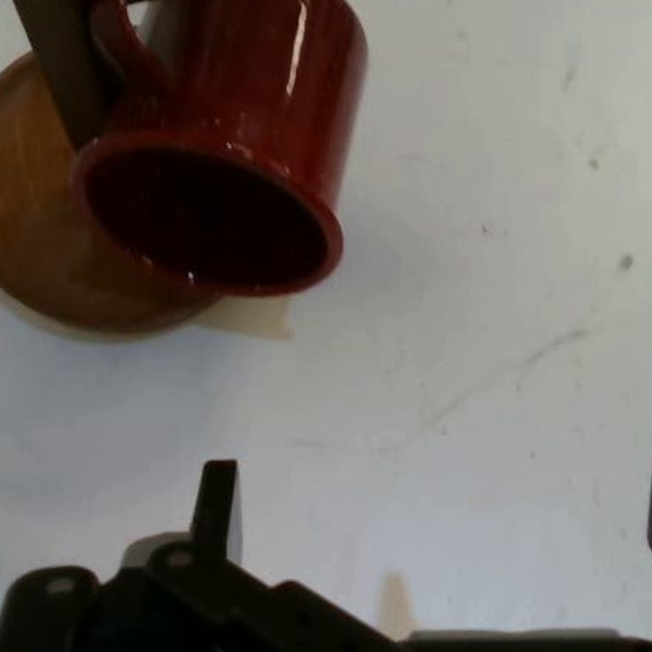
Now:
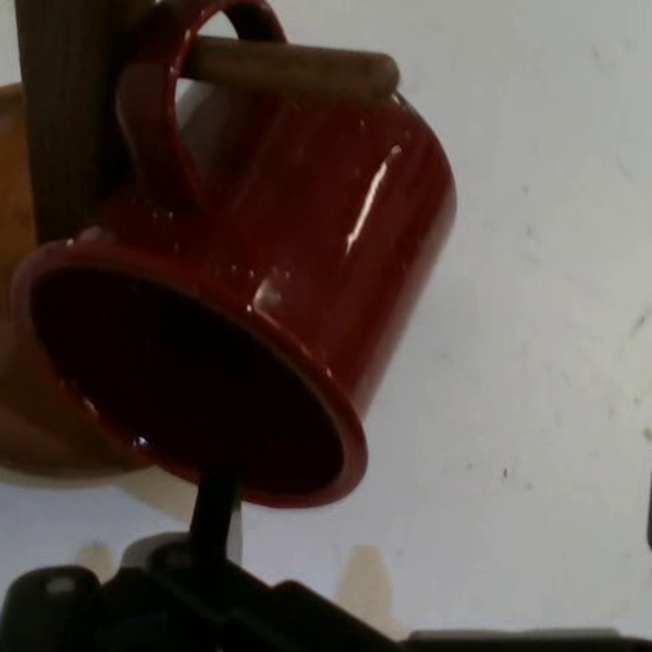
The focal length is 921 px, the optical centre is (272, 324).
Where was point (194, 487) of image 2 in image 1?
[251, 308]
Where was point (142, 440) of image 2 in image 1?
[191, 275]
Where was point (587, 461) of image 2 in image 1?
[547, 200]
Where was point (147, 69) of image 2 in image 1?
[105, 5]
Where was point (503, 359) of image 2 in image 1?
[462, 143]
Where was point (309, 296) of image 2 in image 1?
[262, 126]
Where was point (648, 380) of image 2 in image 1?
[585, 123]
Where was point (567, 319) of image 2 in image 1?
[507, 96]
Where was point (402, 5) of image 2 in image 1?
out of view
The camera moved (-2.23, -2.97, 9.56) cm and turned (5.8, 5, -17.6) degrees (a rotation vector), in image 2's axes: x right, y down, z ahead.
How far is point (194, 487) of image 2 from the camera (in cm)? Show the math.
Match in image 1: (251, 308)
Lens distortion: small
Corrected for the turn = (251, 308) rotated by (-5.8, -5, 17.6) degrees = (163, 382)
Parallax in y = 382 - 487 = -105 px
Pixels from centre = 382 - 324 = 58 px
Depth = (focal length * move down - pixels from centre * move ahead) / parallax = (921 * (-2.97) - 58 * 9.56) / (-105) = (-2735.37 - 554.48) / (-105) = -3289.85 / (-105) = 31.3 cm
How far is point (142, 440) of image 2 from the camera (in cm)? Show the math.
Match in image 1: (191, 275)
Lens distortion: small
Corrected for the turn = (191, 275) rotated by (-5.8, -5, 17.6) degrees = (115, 332)
Parallax in y = 332 - 440 = -108 px
Pixels from centre = 332 - 324 = 8 px
Depth = (focal length * move down - pixels from centre * move ahead) / parallax = (921 * (-2.97) - 8 * 9.56) / (-108) = (-2735.37 - 76.48) / (-108) = -2811.85 / (-108) = 26.0 cm
